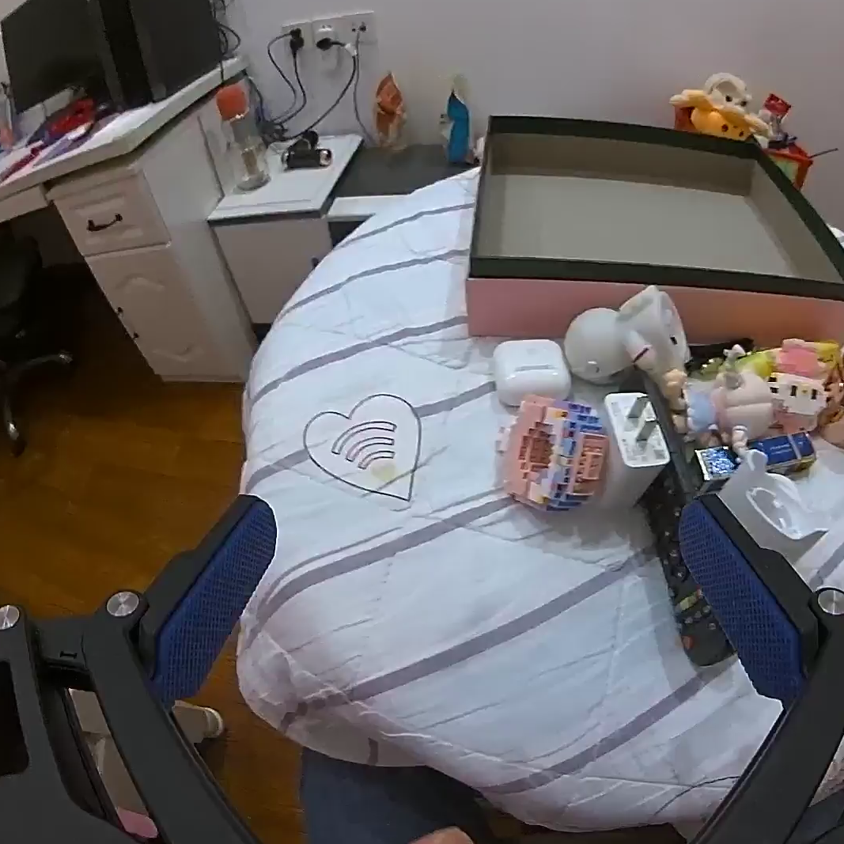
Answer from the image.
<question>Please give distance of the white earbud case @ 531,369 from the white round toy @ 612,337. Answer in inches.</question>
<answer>1.9</answer>
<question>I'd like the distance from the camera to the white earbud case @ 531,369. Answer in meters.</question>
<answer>0.270</answer>
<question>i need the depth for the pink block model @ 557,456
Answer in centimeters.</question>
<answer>20.9</answer>
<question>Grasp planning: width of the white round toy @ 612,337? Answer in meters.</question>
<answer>0.037</answer>
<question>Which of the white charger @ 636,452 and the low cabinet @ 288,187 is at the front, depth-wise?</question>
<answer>white charger</answer>
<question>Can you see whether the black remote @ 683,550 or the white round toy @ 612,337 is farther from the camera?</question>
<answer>white round toy</answer>
